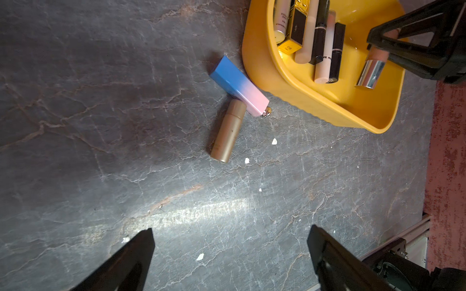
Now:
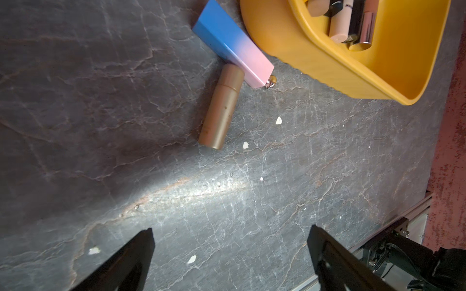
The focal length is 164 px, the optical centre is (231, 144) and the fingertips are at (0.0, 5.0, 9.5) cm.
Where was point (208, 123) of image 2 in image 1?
[218, 142]
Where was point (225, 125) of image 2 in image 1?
[231, 143]
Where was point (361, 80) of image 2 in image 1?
[334, 113]
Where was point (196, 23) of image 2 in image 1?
[213, 72]
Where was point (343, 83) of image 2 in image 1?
[323, 113]
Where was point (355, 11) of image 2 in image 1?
[334, 61]
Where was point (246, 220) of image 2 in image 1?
[247, 225]
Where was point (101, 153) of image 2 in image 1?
[140, 162]
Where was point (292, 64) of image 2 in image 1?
[282, 98]
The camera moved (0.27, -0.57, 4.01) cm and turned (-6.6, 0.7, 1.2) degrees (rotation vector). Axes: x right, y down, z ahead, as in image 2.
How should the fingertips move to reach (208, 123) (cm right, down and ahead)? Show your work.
Match in image 1: (218, 142)
Lens distortion: small
With the camera's turn undone = (218, 142) rotated by (6.6, -0.7, -1.2) degrees = (216, 123)
Parallax in x = 216 - 208 = 8 px, too small to triangulate
Estimated depth ~ 13.1 cm
Right of the camera = (x - centre x) * depth / focal length = (208 - 231) * 13.1 / 164 = -1.8 cm
Down from the camera = (y - centre y) * depth / focal length = (123 - 144) * 13.1 / 164 = -1.7 cm
Offset = (right, down, depth) - fingertips = (-1.8, -1.7, 13.1) - (0.0, 5.0, 9.5) = (-1.8, -6.7, 3.6) cm
Would closing now pinch that exact spot? no
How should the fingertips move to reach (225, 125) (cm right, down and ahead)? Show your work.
Match in image 1: (231, 143)
Lens distortion: small
With the camera's turn undone = (231, 143) rotated by (6.6, -0.7, -1.2) degrees = (229, 124)
Parallax in x = 229 - 225 = 4 px, too small to triangulate
Estimated depth ~ 13.4 cm
Right of the camera = (x - centre x) * depth / focal length = (225 - 231) * 13.4 / 164 = -0.5 cm
Down from the camera = (y - centre y) * depth / focal length = (125 - 144) * 13.4 / 164 = -1.6 cm
Offset = (right, down, depth) - fingertips = (-0.5, -1.6, 13.4) - (0.0, 5.0, 9.5) = (-0.5, -6.6, 3.9) cm
Would closing now pinch that exact spot? no
